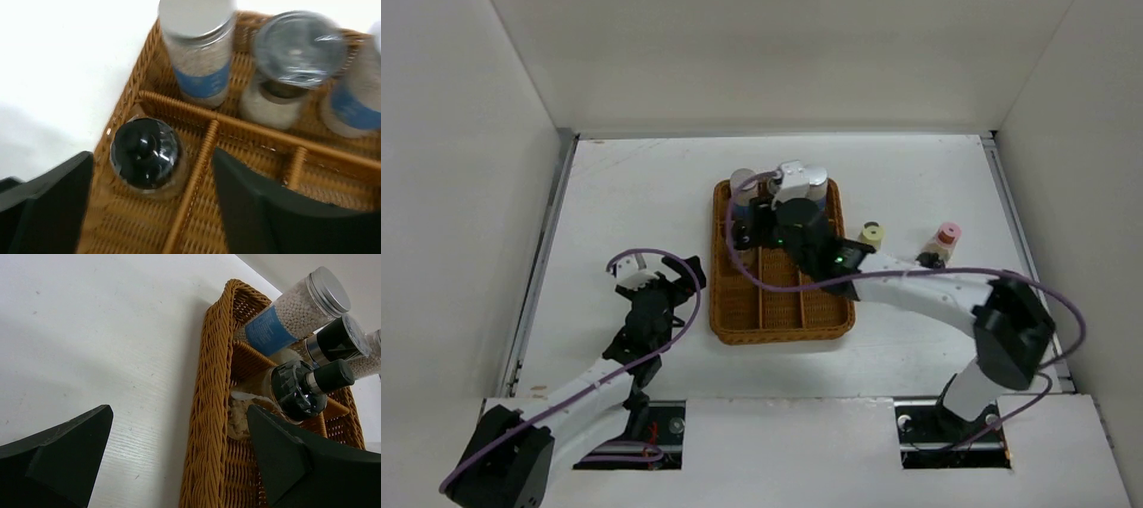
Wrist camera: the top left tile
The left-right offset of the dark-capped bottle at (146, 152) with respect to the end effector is 0.6 cm left.
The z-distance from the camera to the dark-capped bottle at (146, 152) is 20.2 cm.
